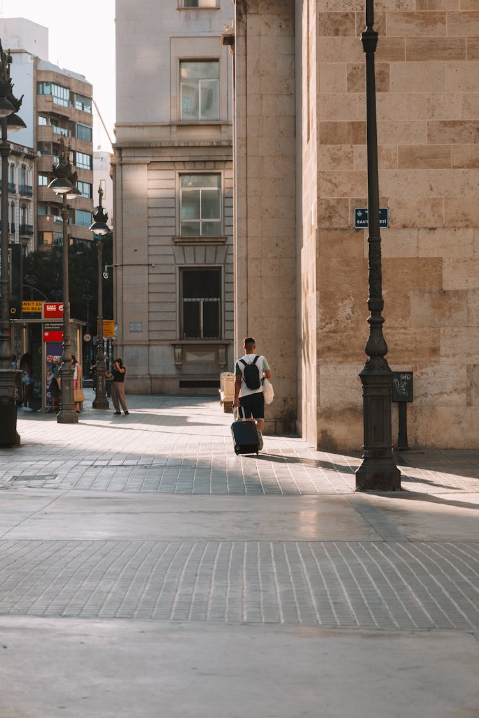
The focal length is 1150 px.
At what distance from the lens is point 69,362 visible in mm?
27750

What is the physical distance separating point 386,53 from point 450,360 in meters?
4.47

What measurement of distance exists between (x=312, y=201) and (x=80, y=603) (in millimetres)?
11580

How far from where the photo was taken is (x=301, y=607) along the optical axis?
646 cm

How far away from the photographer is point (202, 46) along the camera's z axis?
4653cm

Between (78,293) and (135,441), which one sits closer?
(135,441)

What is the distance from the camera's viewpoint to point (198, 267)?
46844 millimetres

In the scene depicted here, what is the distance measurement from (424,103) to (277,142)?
626cm

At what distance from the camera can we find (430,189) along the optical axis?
636 inches

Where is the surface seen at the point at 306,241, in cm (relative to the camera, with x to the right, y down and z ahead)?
(108, -191, 1866)

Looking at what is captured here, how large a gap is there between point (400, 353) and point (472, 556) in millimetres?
8126

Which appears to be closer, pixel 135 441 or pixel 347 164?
pixel 347 164

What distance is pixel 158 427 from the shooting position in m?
23.9

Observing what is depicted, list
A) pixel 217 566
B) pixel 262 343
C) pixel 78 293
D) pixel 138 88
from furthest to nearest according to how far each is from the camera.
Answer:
1. pixel 78 293
2. pixel 138 88
3. pixel 262 343
4. pixel 217 566

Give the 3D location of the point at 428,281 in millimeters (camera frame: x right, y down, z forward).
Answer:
(2654, -1092, 16094)

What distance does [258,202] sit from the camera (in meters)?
22.2

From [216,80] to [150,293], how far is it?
9.09 meters

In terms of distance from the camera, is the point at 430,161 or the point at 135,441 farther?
the point at 135,441

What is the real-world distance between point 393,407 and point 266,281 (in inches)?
259

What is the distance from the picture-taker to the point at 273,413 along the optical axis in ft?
70.3

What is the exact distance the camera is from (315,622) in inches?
239

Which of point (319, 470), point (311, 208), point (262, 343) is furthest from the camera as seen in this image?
point (262, 343)

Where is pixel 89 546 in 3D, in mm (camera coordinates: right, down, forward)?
(-1109, 1390, 8500)
